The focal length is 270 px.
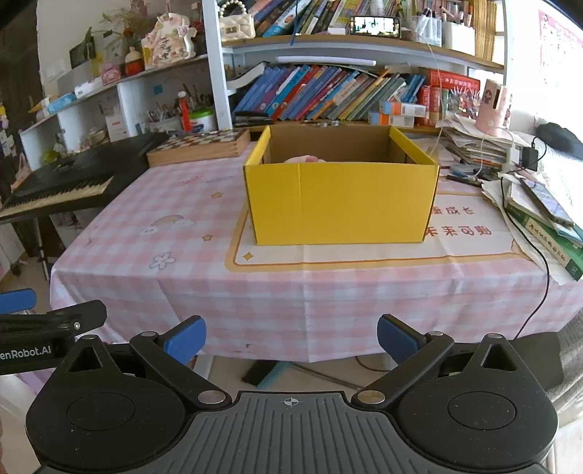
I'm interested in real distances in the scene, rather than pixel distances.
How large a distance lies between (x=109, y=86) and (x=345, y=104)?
867 millimetres

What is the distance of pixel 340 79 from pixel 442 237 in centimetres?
63.4

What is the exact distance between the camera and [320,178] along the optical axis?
304 mm

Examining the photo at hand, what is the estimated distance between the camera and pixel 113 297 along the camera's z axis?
372 millimetres

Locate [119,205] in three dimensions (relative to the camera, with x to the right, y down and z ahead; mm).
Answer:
(-394, -106, 521)

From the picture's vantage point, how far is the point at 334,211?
33.1cm

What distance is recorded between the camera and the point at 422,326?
35.7 cm

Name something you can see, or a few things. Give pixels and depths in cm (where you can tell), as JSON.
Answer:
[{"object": "cream mat", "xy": [364, 252], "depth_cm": 35.0}, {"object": "open yellow cardboard box", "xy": [343, 202], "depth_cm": 32.3}, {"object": "black cable", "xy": [528, 240]}]

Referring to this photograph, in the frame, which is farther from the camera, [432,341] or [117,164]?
[117,164]

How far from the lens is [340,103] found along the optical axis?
0.772m

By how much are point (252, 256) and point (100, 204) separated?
1.771 feet

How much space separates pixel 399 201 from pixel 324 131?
22.4cm

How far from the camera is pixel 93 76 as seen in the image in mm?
785

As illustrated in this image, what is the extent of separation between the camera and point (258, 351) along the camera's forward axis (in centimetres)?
42.1

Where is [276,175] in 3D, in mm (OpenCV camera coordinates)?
(-19, -88, 303)

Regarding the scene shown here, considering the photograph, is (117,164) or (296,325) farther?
(117,164)

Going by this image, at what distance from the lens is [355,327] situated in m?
0.360

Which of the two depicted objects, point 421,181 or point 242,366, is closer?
point 421,181
